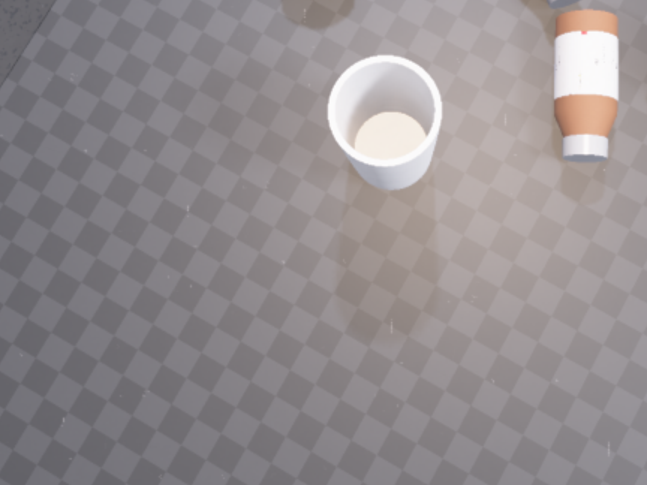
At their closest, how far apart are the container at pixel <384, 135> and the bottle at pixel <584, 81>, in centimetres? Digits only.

8.4

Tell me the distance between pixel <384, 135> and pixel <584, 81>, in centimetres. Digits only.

14.2

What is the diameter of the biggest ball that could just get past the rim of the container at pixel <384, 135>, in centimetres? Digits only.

6.0

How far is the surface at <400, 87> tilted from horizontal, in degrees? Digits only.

88

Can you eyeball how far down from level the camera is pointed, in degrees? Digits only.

82

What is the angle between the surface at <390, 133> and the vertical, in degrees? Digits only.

90

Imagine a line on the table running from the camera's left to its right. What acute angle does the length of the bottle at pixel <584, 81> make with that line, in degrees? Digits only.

87

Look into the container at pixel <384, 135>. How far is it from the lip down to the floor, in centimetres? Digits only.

11.0

